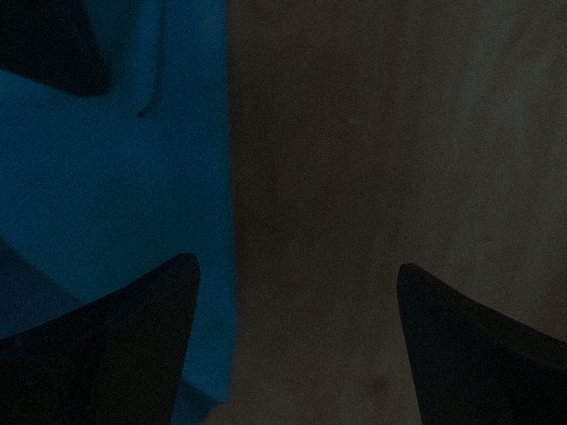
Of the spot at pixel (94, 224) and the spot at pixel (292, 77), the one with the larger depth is the spot at pixel (94, 224).
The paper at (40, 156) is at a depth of 190 mm.
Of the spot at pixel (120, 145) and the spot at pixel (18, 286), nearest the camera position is the spot at pixel (120, 145).
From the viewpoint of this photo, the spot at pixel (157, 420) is 114 mm away.
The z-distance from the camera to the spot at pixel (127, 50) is 160 mm.
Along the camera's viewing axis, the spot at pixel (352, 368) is 227 mm out.
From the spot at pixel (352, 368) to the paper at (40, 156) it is 178 mm.
